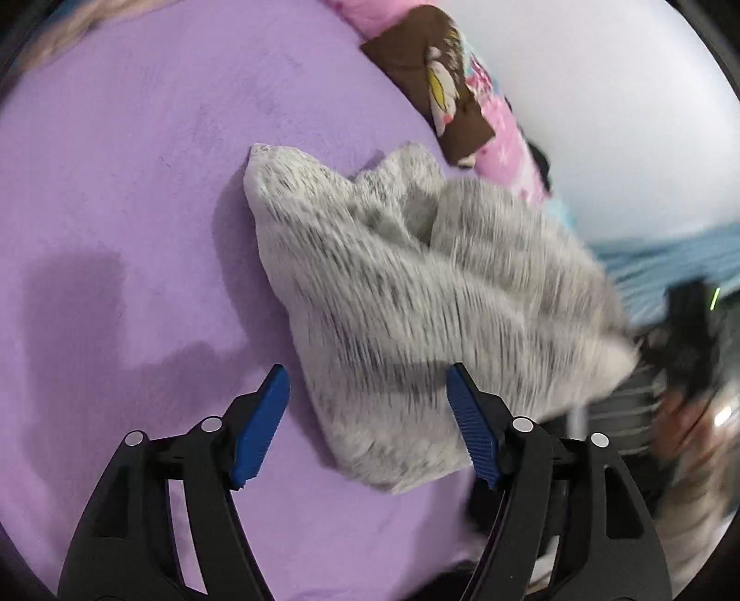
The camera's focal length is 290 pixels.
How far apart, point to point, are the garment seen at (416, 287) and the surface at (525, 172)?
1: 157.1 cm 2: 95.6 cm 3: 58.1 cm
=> 2
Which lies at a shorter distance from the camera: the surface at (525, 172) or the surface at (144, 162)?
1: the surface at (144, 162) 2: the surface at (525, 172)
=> 1
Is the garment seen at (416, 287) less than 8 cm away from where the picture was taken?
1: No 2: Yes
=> 1
